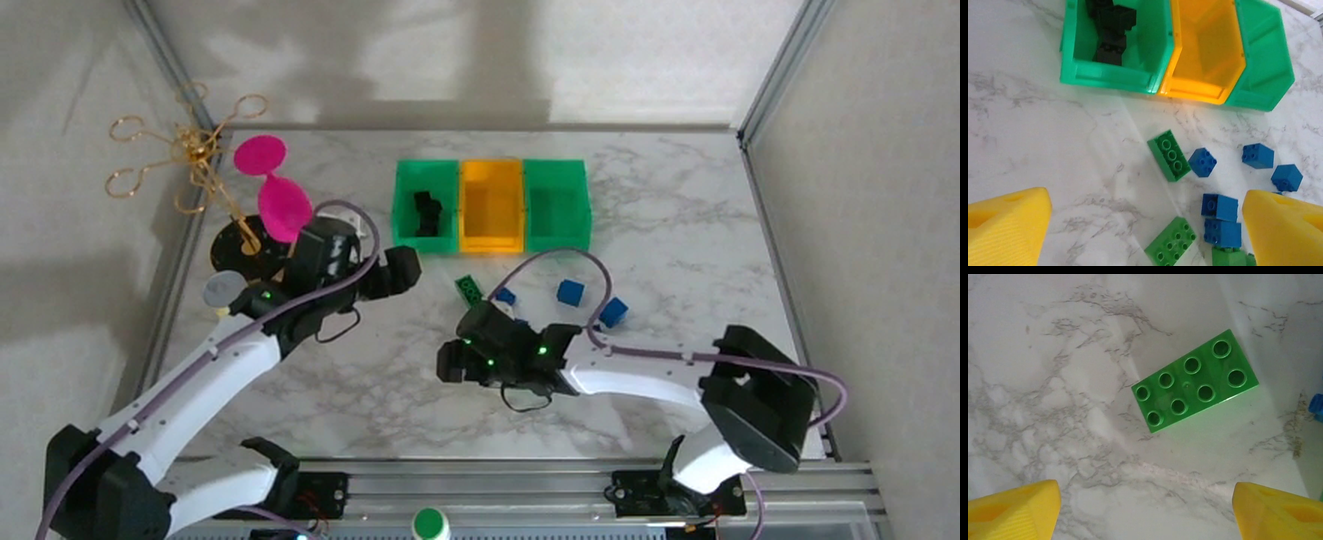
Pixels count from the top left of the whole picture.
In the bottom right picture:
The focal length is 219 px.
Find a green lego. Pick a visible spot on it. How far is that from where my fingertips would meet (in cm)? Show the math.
Where the fingertips would meet: pixel (1146, 492), depth ≈ 9.3 cm
Green lego: pixel (1194, 387), depth ≈ 11.4 cm
Forward = object depth − fingertip depth = 11.4 − 9.3 = 2.1 cm
Right of the fingertips ≈ 2.5 cm
Down from the fingertips ≈ -4.7 cm
Distance = √(forward² + right² + down²) = √(2.1² + 2.5² + (-4.7)²) = 5.7 cm
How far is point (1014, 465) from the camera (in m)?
0.22
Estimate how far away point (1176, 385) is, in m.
0.12
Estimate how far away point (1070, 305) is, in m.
0.17
